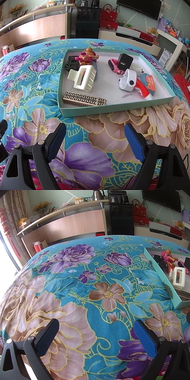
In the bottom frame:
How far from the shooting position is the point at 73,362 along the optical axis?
0.328 ft

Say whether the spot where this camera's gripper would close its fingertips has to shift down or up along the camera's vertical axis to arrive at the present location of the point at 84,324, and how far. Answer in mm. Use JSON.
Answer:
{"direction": "down", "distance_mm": 23}

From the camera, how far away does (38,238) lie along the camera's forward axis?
1.243m

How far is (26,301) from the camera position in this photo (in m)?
0.208

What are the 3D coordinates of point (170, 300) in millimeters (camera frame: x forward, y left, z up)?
(146, -170, -31)

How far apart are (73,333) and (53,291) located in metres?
0.125

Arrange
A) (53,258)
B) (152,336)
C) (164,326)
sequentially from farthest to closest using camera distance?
(53,258), (164,326), (152,336)

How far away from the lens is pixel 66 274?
255 millimetres

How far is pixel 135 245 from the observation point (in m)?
0.337

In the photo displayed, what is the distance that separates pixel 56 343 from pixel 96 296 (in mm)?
124

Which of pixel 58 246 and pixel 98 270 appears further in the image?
pixel 58 246

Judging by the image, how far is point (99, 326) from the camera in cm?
14.1

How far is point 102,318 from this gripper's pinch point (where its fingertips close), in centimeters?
2.9

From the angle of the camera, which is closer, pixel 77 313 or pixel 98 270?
pixel 77 313

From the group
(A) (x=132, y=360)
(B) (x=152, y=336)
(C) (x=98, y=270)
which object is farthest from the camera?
(C) (x=98, y=270)

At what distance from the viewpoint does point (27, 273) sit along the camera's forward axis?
302 millimetres

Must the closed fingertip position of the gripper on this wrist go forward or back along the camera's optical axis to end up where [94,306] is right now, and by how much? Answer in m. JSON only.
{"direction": "forward", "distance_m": 0.042}

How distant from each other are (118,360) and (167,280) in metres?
0.190

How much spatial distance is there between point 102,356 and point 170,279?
0.242 m

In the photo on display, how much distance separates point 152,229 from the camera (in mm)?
1001

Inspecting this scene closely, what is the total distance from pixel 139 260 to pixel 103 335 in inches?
9.73

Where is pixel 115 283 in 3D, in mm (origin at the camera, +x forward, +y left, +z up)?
(204, -47, 4)

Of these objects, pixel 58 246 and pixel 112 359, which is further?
pixel 58 246

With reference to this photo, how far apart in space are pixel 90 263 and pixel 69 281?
0.091 meters

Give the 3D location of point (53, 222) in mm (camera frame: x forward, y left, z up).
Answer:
(1164, 715, 1102)

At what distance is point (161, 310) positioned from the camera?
138 mm

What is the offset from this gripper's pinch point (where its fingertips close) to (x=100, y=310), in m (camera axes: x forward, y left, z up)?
(0.036, -0.008, -0.001)
